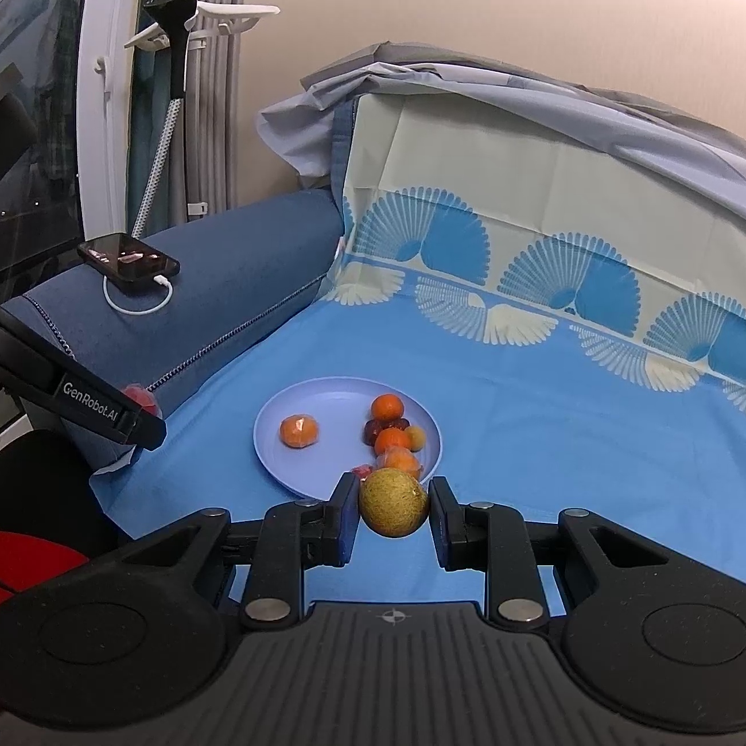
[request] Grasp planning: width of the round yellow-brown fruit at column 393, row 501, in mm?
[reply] The round yellow-brown fruit at column 393, row 501 is roughly 19mm across.
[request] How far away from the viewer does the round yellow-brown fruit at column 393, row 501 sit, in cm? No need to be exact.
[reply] The camera sees the round yellow-brown fruit at column 393, row 501 at a depth of 12cm.
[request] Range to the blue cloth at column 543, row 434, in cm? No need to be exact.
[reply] The blue cloth at column 543, row 434 has a depth from the camera of 51cm.
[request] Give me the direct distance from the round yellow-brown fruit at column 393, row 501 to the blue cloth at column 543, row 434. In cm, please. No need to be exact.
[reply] The estimated distance from the blue cloth at column 543, row 434 to the round yellow-brown fruit at column 393, row 501 is 43cm.
